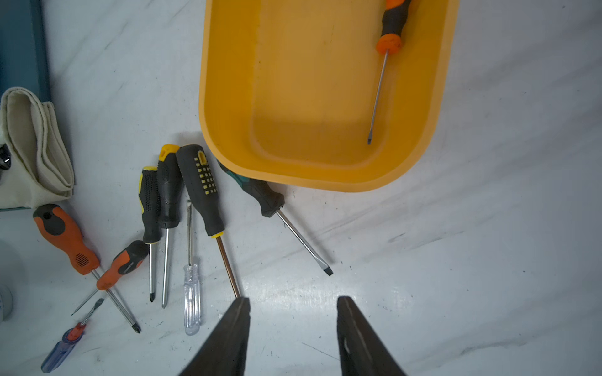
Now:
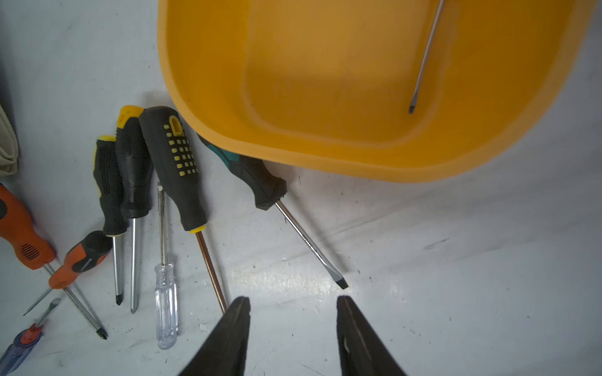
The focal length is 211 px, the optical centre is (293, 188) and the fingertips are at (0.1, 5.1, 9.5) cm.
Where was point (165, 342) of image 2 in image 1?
[191, 329]
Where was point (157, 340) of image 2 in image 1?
[184, 328]
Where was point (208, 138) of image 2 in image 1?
[228, 167]
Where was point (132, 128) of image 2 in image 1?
[170, 160]
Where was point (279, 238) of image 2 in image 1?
[280, 239]
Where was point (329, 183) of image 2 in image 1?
[316, 195]
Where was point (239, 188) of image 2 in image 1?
[249, 201]
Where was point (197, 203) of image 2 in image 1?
[217, 214]
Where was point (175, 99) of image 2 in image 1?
[207, 139]
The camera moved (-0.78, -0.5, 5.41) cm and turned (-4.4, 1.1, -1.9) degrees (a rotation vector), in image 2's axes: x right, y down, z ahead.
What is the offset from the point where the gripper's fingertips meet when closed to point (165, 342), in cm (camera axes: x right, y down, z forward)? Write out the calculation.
Same point in image 1: (191, 329)
Lens distortion: small
Without the rotation = (191, 329) rotated by (4.4, -1.1, 1.9) degrees = (187, 305)
Shift in y = 305 - 342 = -37 px
Pixels from centre = 305 - 188 = 117 px
Depth = (focal length * move down - pixels from centre * move ahead) / shift = (211 * (-0.5) - 117 * 5.41) / (-37) = (-105.5 - 632.97) / (-37) = -738.47 / (-37) = 20.0 cm
Right of the camera ~ -12.1 cm
Down from the camera ~ 13.7 cm
From the fingertips = (right, down, depth) - fingertips = (-12.1, 13.7, 20.0) - (0.1, 5.1, 9.5) = (-12.2, 8.6, 10.5) cm
Between the fingers? no
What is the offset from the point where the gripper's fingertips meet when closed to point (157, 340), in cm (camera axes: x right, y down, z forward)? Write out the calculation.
Same point in image 1: (184, 328)
Lens distortion: small
Without the rotation = (184, 328) rotated by (4.4, -1.1, 1.9) degrees = (180, 303)
Shift in y = 303 - 340 = -37 px
Pixels from centre = 303 - 188 = 115 px
Depth = (focal length * move down - pixels from centre * move ahead) / shift = (211 * (-0.5) - 115 * 5.41) / (-37) = (-105.5 - 622.15) / (-37) = -727.65 / (-37) = 19.7 cm
Right of the camera ~ -12.7 cm
Down from the camera ~ 13.3 cm
From the fingertips = (right, down, depth) - fingertips = (-12.7, 13.3, 19.7) - (0.1, 5.1, 9.5) = (-12.8, 8.2, 10.2) cm
Between the fingers? no
